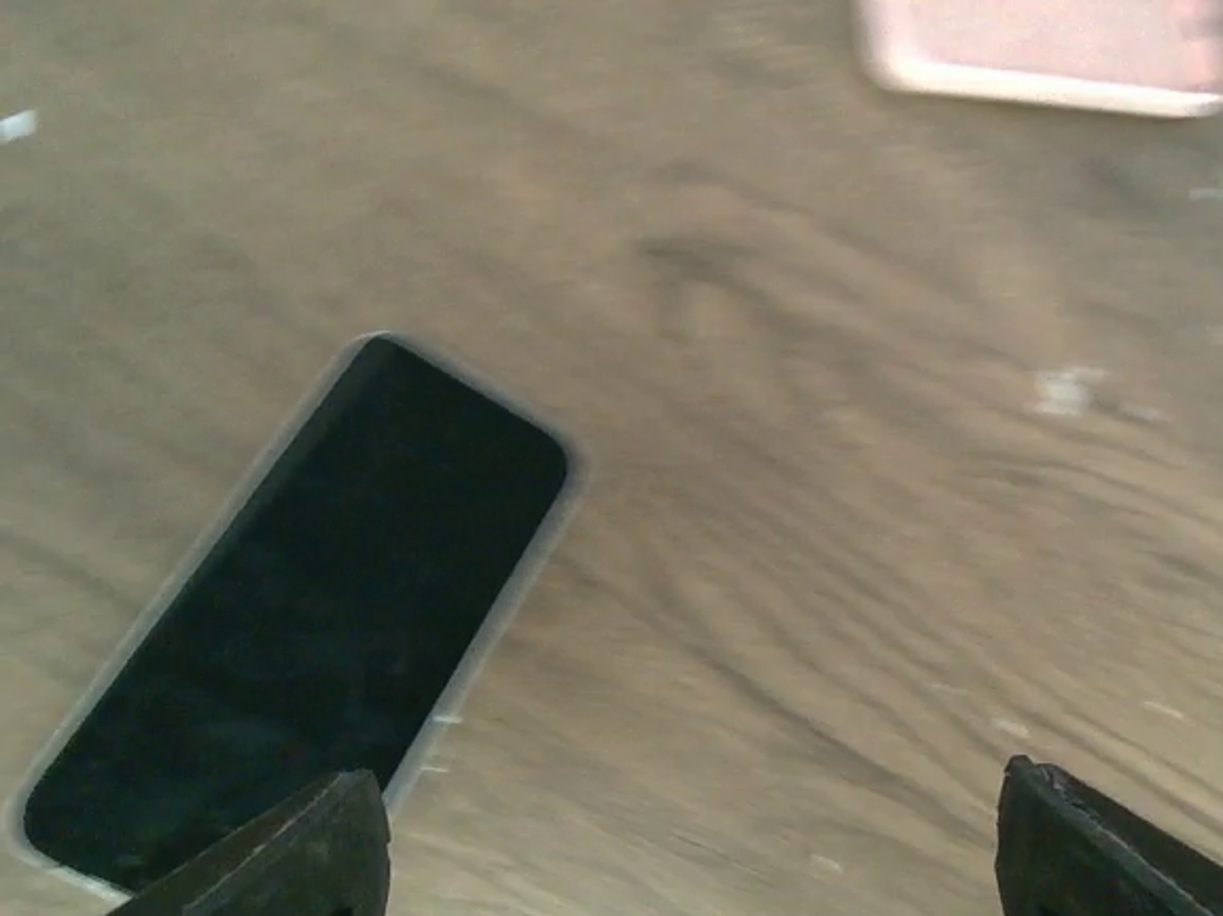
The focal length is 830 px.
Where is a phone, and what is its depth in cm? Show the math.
Position in the image: (323, 630)
Opposite edges: (185, 565), (425, 743)
Size in the image = √((425 - 185)² + (743 - 565)²) = 299 px
Actual size ≈ 7.5 cm
Distance from the camera = focal length · actual size / size in the image = 830 · 7.5 / 299 = 20.8 cm
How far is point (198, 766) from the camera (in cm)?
19.5
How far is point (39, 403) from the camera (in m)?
0.20
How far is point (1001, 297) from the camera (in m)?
0.29
